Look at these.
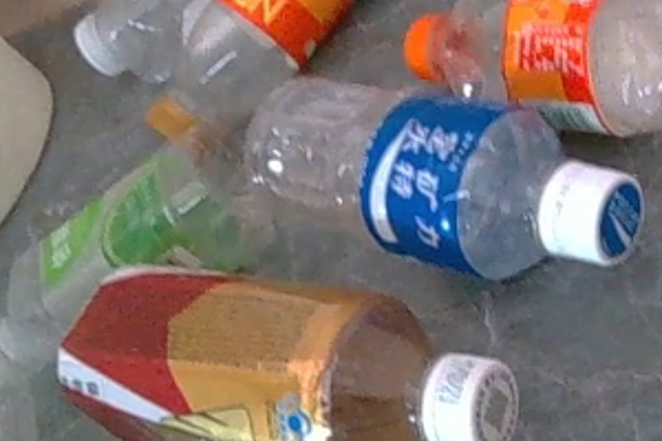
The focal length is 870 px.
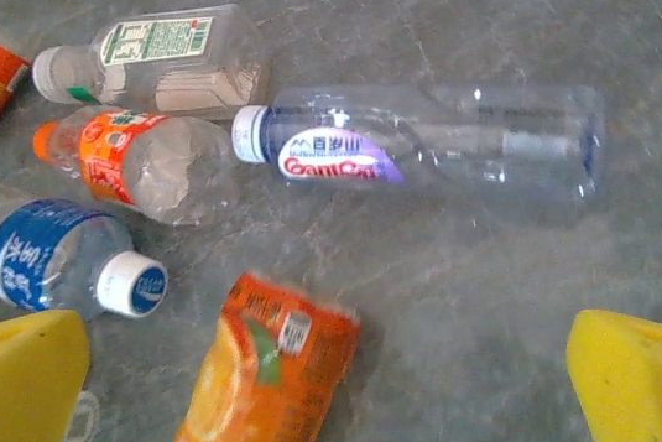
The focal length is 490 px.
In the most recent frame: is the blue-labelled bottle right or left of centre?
right
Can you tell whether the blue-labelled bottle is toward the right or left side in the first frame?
right
